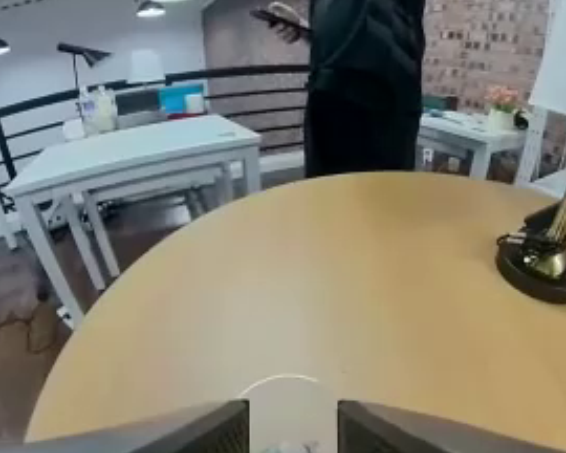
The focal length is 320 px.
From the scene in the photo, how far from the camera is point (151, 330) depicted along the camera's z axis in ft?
1.04

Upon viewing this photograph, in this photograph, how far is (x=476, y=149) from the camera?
1165 millimetres

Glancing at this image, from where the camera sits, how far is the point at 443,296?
0.34 meters

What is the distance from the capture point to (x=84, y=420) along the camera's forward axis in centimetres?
22.1

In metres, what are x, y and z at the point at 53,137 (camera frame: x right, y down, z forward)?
(-2.430, -0.981, 2.945)

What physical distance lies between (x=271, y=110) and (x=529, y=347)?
3.47m

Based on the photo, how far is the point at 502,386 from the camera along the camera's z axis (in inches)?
8.83

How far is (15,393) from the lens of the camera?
951 mm

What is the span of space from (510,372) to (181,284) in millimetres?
377

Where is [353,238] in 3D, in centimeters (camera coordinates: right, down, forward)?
(10.5, 1.7, 46.5)

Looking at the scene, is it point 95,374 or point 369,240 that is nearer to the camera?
point 95,374

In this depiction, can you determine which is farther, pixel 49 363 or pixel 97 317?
pixel 49 363

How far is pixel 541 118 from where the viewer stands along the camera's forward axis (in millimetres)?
936

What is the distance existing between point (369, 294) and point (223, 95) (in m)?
3.31

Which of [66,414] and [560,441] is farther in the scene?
[66,414]

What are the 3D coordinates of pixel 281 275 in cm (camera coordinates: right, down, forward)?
(-0.2, 6.2, 39.4)

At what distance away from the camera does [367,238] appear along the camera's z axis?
1.517ft

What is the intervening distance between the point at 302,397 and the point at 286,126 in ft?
11.38

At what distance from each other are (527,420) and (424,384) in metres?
0.10

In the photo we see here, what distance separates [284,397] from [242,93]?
134.14 inches

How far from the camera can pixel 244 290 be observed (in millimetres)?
372

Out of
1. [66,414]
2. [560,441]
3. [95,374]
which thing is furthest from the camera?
[95,374]

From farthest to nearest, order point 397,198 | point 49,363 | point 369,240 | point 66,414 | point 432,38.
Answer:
point 432,38 → point 49,363 → point 397,198 → point 369,240 → point 66,414
